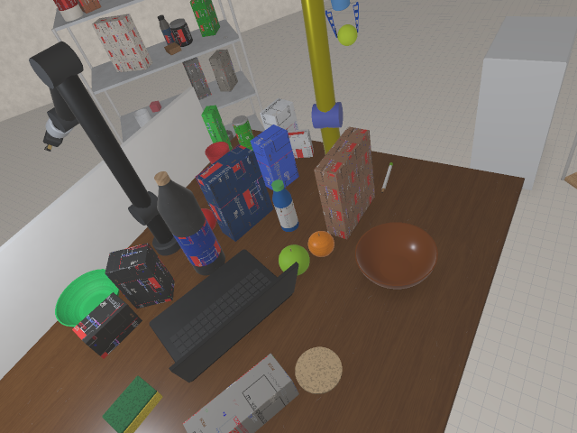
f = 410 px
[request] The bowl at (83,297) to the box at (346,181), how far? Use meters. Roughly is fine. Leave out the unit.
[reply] 0.8
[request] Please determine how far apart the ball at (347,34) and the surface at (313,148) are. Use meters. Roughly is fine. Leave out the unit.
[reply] 0.4
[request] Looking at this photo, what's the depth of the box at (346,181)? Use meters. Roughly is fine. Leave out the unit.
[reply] 1.0
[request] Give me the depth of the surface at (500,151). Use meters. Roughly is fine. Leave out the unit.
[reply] 1.9
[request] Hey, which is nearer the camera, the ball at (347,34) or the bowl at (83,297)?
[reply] bowl
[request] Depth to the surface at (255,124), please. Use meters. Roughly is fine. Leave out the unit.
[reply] 2.4
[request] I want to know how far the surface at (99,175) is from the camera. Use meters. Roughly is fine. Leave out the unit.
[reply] 1.3
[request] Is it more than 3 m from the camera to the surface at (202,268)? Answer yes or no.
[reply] No.
